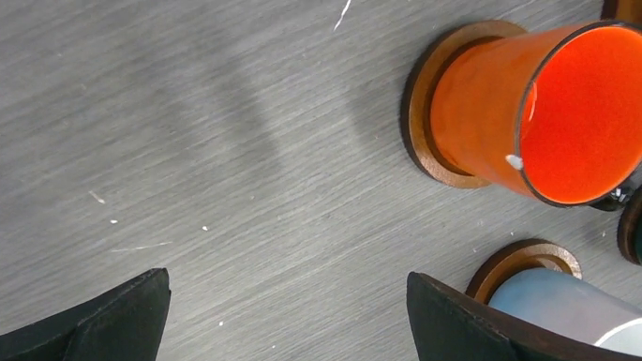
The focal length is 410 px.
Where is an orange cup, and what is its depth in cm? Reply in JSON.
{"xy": [548, 102], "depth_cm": 25.0}
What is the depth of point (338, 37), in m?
0.25
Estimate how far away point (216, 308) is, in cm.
28.7
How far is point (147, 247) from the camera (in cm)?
26.2
